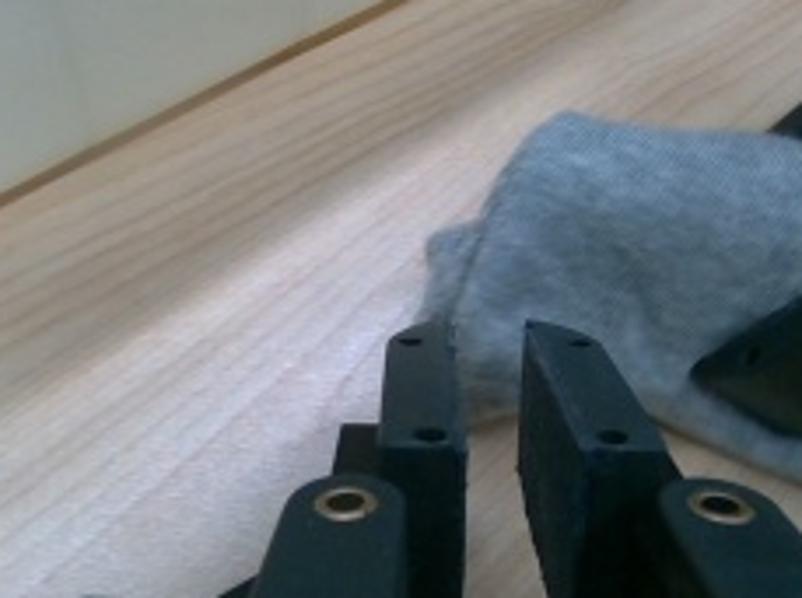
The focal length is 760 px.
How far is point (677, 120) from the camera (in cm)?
18.7
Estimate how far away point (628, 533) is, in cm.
7.1
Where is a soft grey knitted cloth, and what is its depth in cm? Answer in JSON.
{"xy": [653, 232], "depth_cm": 9.5}
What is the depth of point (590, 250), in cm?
9.7
